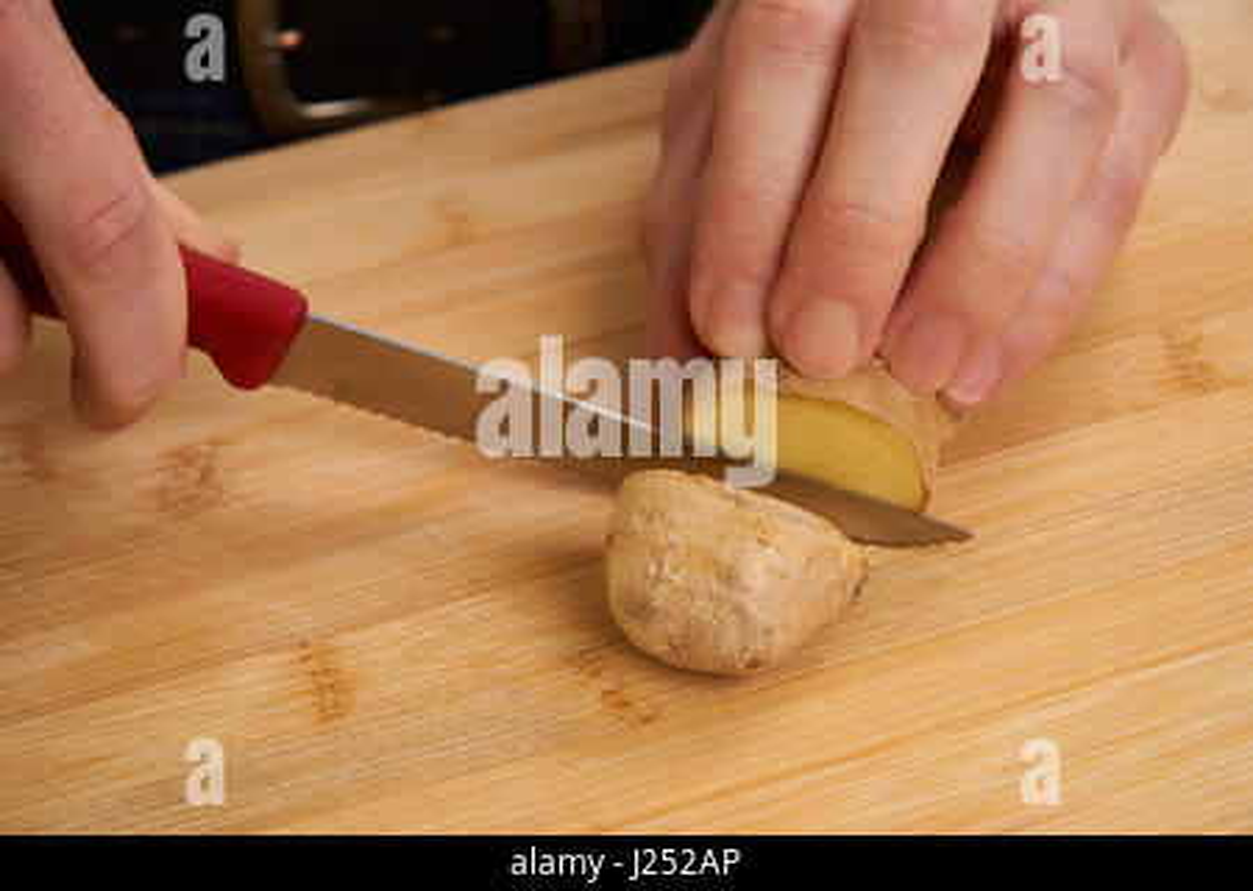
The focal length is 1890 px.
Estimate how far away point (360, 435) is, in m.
0.30
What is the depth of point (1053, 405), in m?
0.29
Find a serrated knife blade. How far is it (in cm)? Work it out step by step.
Position in the image: (463, 402)
Endpoints: (290, 352), (964, 535)
Size in pixels = sqrt((964 - 290)^2 + (535 - 352)^2) = 698 px
Actual size ≈ 10.3 cm
Depth = focal length * actual size / size in pixels = 1890 * 10.3 / 698 = 27.9 cm
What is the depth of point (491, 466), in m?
0.29
